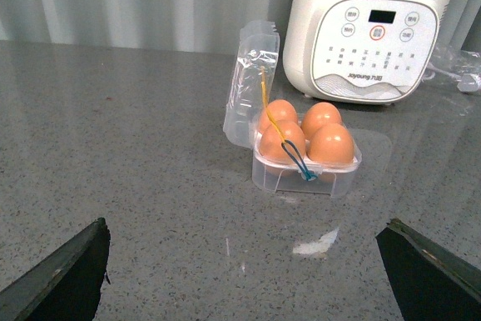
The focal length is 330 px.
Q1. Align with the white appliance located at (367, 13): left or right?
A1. The answer is right.

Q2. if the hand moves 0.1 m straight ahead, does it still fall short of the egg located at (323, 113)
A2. Yes

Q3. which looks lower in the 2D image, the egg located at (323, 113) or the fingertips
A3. In the 2D image, the fingertips appear lower than the egg located at (323, 113).

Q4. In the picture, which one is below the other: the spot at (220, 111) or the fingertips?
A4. The fingertips appear below the spot at (220, 111) in the picture.

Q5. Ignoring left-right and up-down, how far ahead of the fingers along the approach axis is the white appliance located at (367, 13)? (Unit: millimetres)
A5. 372 mm or so.

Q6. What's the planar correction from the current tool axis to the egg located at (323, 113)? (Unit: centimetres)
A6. It's 10.1 cm to the right and 5.6 cm down in the gripper's frame.

